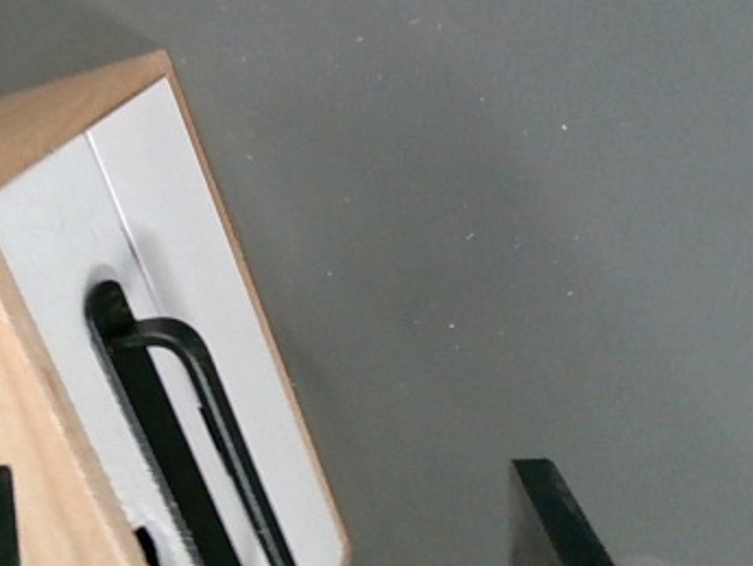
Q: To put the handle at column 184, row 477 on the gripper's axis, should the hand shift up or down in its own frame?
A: down
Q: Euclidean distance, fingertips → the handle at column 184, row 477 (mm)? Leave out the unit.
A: 200
